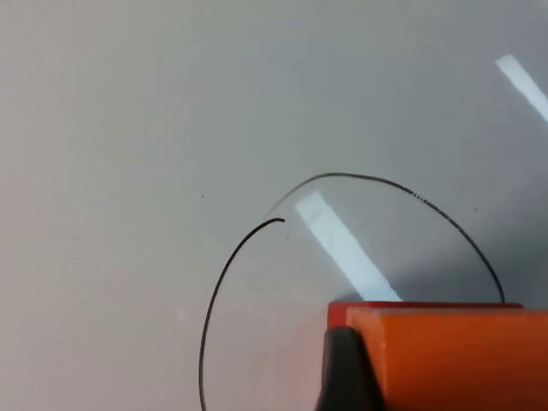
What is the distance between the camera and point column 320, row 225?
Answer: Approximately 0.215m.
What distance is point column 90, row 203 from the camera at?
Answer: Approximately 0.204m.
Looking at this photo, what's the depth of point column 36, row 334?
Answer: Approximately 0.193m.
